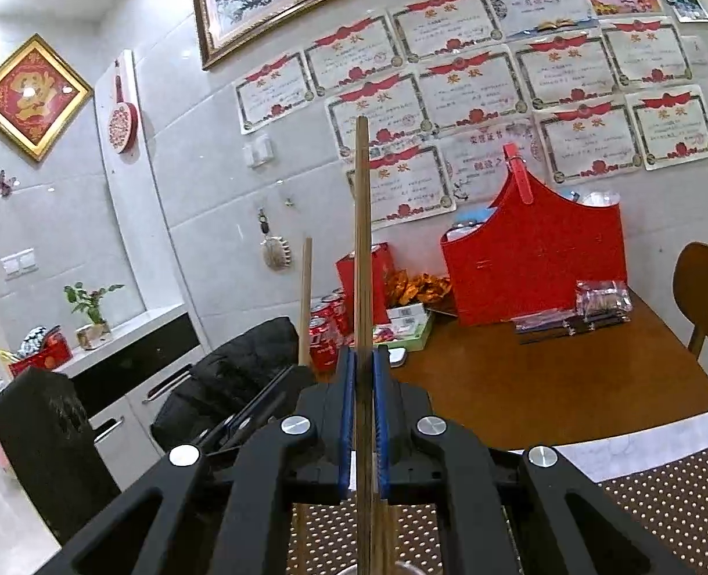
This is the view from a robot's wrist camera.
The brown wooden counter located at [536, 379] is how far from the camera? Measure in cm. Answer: 50.7 centimeters
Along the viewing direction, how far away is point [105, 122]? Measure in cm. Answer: 126.0 centimeters
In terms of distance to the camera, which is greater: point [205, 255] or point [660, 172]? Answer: Point [205, 255]
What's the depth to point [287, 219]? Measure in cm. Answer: 109.9 centimeters
